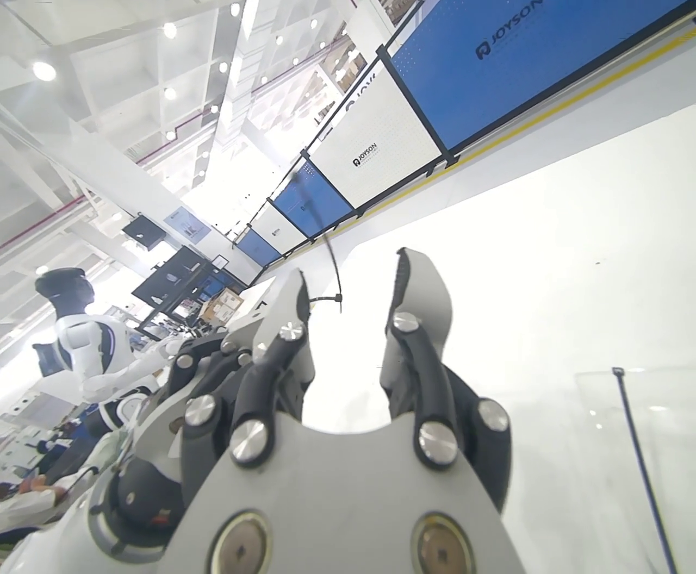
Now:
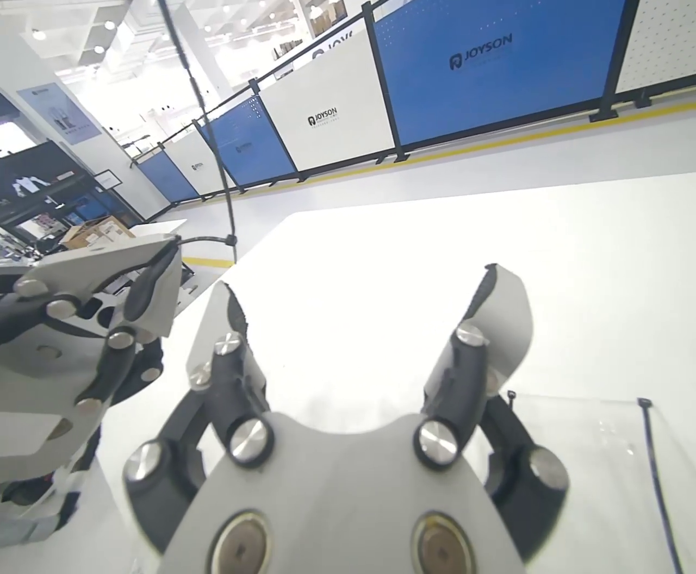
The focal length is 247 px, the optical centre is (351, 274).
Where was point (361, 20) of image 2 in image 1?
[379, 62]
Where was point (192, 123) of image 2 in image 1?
[267, 200]
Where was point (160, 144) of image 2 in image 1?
[248, 225]
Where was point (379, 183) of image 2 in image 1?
[435, 194]
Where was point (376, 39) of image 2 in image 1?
[396, 70]
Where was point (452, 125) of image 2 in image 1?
[499, 110]
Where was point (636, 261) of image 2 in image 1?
out of view
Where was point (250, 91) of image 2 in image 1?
[302, 159]
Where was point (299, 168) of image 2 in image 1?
[355, 206]
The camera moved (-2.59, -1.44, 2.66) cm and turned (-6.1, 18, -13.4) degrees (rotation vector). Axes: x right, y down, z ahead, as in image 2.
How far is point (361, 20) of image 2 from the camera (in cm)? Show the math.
In image 1: (379, 62)
Lens distortion: small
With the camera's turn undone = (379, 62) rotated by (6.1, -18, 13.4) degrees = (357, 21)
Shift in x = 357 − 361 = -4 px, too small to triangulate
Depth ≈ 177.6 cm
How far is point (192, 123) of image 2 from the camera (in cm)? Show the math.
In image 1: (267, 200)
Lens distortion: small
With the camera's turn undone = (267, 200) rotated by (6.1, -18, 13.4) degrees = (189, 122)
Shift in x = 189 − 192 = -3 px, too small to triangulate
Depth ≈ 291.6 cm
